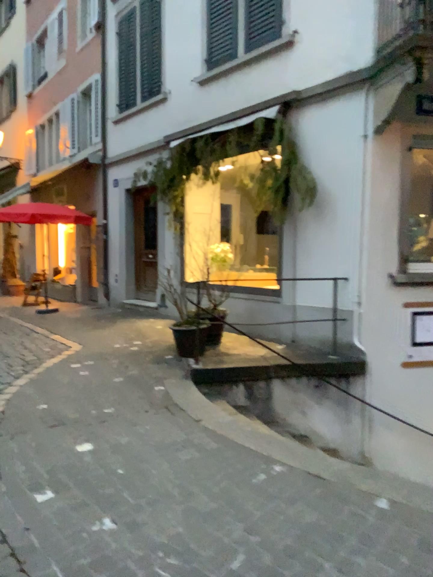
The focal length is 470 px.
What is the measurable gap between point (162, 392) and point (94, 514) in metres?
2.06

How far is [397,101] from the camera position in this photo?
448 cm

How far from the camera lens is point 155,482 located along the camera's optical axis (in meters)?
2.68

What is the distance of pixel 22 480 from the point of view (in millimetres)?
2766

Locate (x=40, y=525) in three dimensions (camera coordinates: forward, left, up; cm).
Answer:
(230, 85, -119)

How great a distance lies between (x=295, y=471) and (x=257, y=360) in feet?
6.95

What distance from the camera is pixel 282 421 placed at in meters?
4.22

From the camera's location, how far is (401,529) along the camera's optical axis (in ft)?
7.21

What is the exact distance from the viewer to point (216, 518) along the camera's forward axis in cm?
231

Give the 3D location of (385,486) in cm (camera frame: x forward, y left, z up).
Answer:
(262, -94, -114)

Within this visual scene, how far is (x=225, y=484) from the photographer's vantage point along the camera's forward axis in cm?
264

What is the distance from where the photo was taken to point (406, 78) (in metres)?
4.39

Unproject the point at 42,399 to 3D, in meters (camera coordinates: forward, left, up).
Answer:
(4.22, 1.55, -1.05)

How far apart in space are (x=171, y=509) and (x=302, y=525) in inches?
25.8

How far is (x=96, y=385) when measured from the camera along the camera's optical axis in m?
4.62
